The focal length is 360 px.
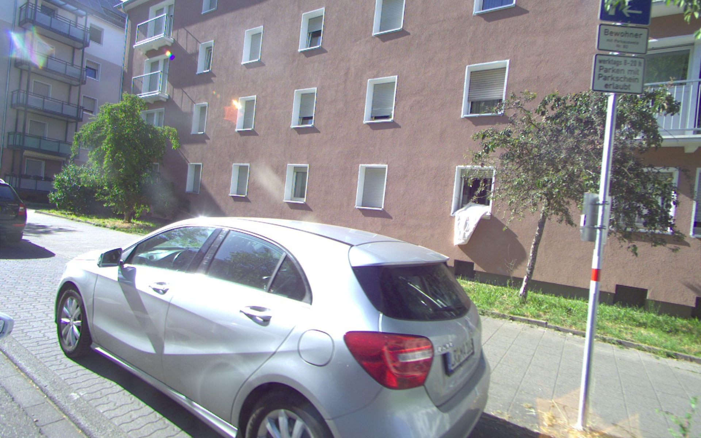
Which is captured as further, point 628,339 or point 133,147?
point 133,147

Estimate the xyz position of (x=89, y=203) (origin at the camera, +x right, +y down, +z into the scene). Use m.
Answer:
(-14.28, -1.31, 19.61)

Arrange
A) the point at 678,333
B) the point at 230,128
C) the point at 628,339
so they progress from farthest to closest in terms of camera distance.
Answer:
the point at 230,128, the point at 678,333, the point at 628,339

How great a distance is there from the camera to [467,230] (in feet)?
32.6

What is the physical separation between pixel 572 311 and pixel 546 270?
203 cm

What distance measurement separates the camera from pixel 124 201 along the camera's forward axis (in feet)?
50.8

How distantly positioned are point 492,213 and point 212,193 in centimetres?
1218

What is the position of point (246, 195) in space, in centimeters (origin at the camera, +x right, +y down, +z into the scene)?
(-443, -135, 1516)

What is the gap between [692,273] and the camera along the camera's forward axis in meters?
7.54

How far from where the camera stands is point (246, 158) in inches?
601

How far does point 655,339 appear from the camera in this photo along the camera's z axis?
5.60 m

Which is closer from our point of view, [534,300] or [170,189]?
[534,300]

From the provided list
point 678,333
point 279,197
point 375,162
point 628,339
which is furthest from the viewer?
point 279,197

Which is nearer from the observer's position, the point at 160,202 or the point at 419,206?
the point at 419,206

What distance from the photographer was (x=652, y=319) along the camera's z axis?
22.7 ft

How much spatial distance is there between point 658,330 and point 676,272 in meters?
2.28

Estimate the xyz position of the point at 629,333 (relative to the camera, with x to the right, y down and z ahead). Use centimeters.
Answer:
(456, 166, 592)

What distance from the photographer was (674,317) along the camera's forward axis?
765 cm

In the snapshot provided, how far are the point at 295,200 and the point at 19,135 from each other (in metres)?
23.8

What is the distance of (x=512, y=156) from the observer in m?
6.49

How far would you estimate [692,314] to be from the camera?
7689 mm

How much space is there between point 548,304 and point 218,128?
48.3 feet

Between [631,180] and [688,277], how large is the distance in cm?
337
